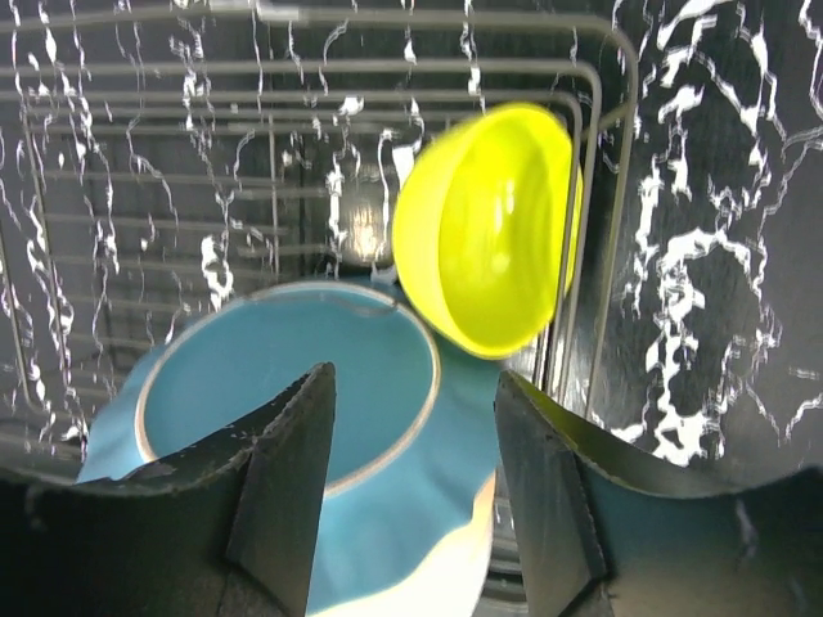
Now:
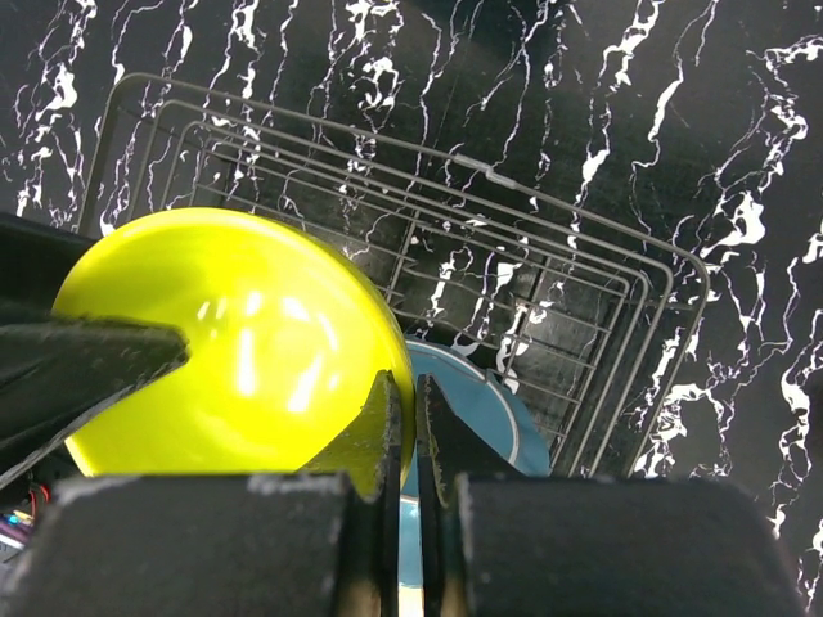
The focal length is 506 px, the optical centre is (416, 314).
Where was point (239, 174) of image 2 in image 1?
[81, 148]
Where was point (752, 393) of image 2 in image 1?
[788, 220]
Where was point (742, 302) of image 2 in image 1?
[740, 90]
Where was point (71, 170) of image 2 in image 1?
out of view
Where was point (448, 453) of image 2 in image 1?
on the gripper
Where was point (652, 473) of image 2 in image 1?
[672, 366]
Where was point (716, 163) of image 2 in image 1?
out of view
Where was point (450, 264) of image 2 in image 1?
[337, 172]
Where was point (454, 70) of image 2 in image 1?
out of view
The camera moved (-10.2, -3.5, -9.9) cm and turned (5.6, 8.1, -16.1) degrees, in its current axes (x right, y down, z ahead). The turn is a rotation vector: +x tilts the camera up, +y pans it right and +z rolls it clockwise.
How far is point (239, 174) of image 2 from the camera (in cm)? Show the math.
Match in image 1: (81, 148)
Lens distortion: small
Without the rotation = (81, 148) rotated by (-5.6, -8.1, 16.1) degrees = (43, 86)
Disparity in x = 43 − 239 = -196 px
Pixels from centre = 43 − 416 = -373 px
Depth = (focal length × move right − pixels from centre × move ahead) / disparity = (506 × (-10.2) − (-373) × (-9.9)) / (-196) = (-5161.2 − 3692.7) / (-196) = -8853.9 / (-196) = 45.2 cm
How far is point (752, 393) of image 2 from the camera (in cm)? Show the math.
Match in image 1: (788, 220)
Lens distortion: small
Without the rotation = (788, 220) rotated by (-5.6, -8.1, 16.1) degrees = (691, 363)
Disparity in x = 691 − 752 = -61 px
Pixels from centre = 691 − 416 = 275 px
Depth = (focal length × move right − pixels from centre × move ahead) / disparity = (506 × (-10.2) − 275 × (-9.9)) / (-61) = (-5161.2 − (-2722.5)) / (-61) = -2438.7 / (-61) = 40.0 cm
